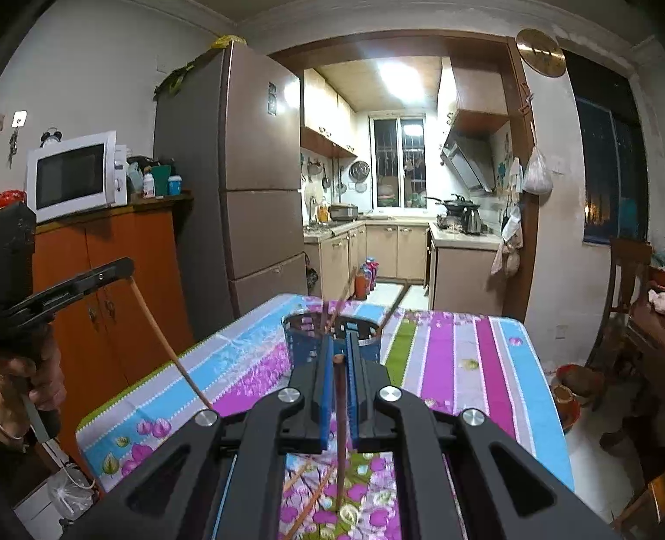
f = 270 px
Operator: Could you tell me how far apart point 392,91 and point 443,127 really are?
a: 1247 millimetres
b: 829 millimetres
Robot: b
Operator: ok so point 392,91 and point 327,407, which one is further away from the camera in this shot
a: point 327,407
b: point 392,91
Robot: b
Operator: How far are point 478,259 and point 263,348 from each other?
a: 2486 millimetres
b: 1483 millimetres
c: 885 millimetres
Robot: b
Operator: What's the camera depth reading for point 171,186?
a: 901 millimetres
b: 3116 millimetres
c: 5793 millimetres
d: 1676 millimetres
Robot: a
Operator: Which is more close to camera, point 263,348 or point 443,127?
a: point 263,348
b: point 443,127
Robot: a
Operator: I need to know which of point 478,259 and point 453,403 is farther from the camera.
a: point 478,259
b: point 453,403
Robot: a
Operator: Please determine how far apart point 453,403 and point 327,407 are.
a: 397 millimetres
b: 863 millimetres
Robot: a
